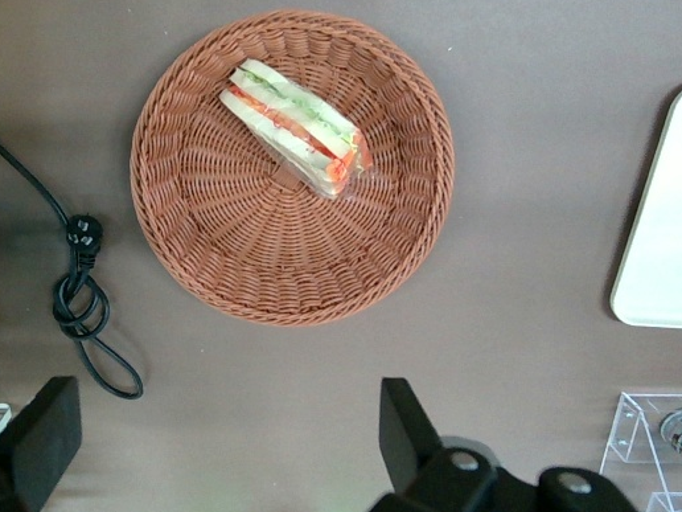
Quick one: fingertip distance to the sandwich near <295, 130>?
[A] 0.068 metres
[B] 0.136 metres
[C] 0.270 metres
[C]
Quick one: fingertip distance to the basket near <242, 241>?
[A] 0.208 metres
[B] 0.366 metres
[B]
